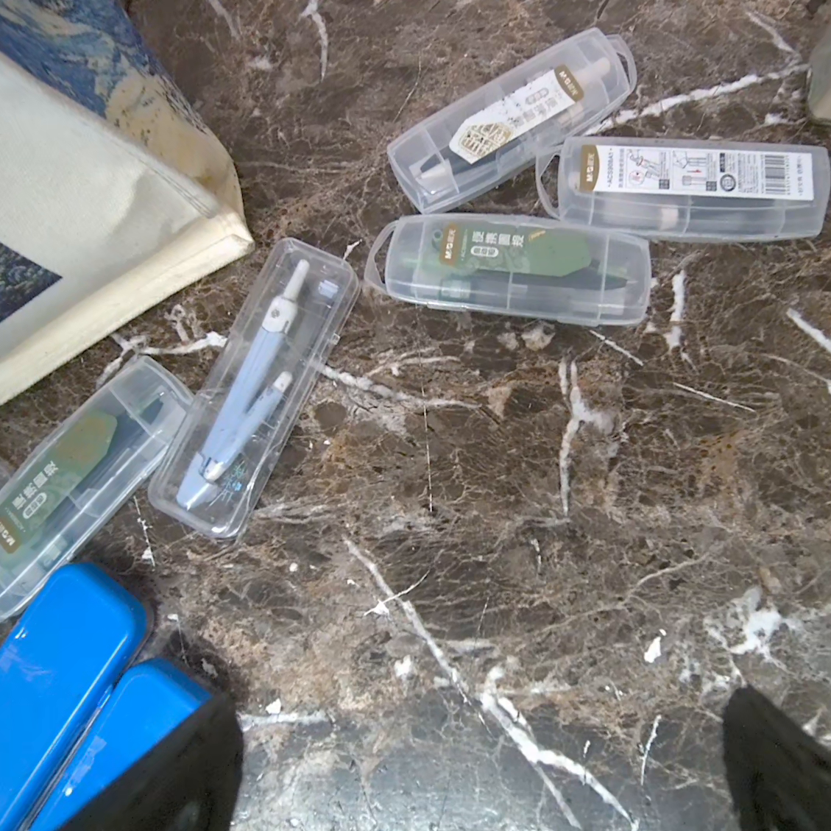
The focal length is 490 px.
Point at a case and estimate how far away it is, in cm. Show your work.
Location: (469, 149)
Opposite edges: (493, 80), (536, 154)
Size in pixels = √((536 - 493)² + (154 - 80)²) = 86 px
True size ≈ 4.4 cm
Distance = focal length · true size / size in pixels = 490 · 4.4 / 86 = 25.1 cm
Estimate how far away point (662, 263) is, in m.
0.252
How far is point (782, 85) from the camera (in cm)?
26.6
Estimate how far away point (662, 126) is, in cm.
26.6
